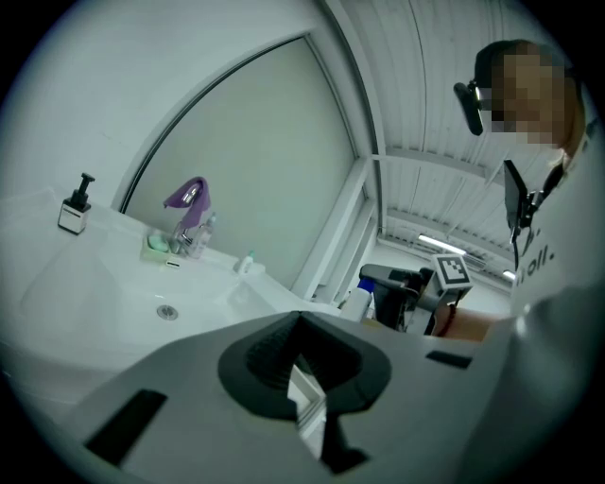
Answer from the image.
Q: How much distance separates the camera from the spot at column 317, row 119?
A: ~0.97 m.
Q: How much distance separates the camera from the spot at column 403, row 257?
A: ~3.37 m.
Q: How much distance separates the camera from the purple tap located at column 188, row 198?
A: ~0.31 m.
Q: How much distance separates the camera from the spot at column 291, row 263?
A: ~1.39 m.
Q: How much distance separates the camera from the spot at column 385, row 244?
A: ~3.66 m.
